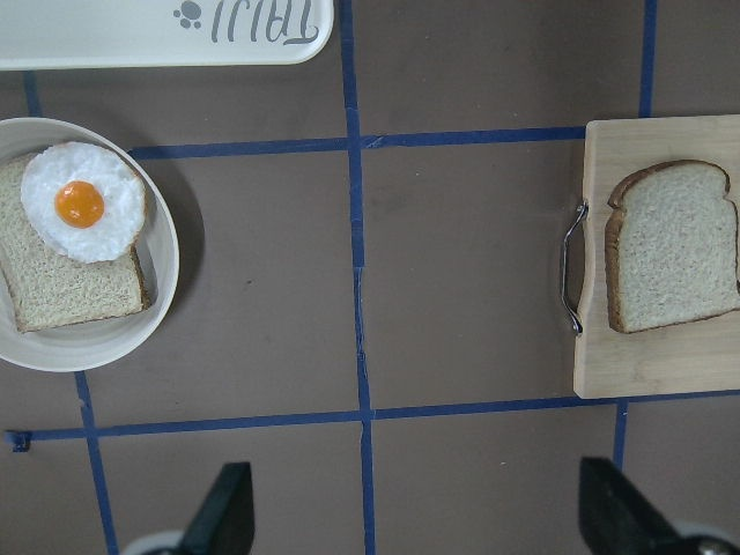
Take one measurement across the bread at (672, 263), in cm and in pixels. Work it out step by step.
Actual size: about 13.4 cm
Edge pixels: (668, 161), (675, 323)
Size in pixels = sqrt((675 - 668)^2 + (323 - 161)^2) = 162 px
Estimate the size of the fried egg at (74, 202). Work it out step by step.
Actual size: about 9.2 cm
Edge pixels: (22, 202), (143, 202)
Size in pixels = 143 - 22 = 121 px
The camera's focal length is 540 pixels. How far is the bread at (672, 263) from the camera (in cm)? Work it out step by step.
Depth = focal length * actual size / size in pixels = 540 * 13.4 / 162 = 44.7 cm
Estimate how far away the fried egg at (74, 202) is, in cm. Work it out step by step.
Depth = focal length * actual size / size in pixels = 540 * 9.2 / 121 = 41.1 cm
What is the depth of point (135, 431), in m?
0.476
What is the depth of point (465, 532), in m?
0.516
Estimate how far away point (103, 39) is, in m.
0.400
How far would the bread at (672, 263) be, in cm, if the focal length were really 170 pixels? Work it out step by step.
Depth = focal length * actual size / size in pixels = 170 * 13.4 / 162 = 14.1 cm
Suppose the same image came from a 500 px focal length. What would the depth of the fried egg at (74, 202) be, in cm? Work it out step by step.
Depth = focal length * actual size / size in pixels = 500 * 9.2 / 121 = 38.0 cm
